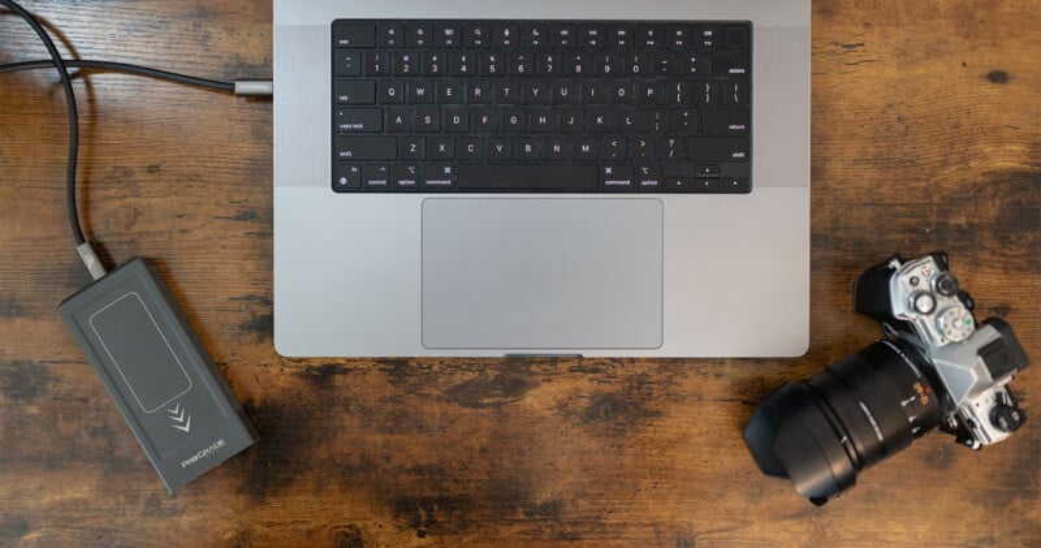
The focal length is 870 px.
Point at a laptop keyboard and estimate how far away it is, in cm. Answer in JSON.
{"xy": [541, 106], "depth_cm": 57.8}
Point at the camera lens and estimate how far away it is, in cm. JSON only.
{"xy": [843, 418], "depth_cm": 54.0}
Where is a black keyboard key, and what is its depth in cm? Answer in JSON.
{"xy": [527, 177], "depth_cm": 57.7}
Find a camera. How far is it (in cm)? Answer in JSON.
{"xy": [894, 384], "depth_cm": 54.1}
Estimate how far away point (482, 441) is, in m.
0.610
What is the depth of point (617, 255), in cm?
58.0
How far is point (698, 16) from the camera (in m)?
0.580
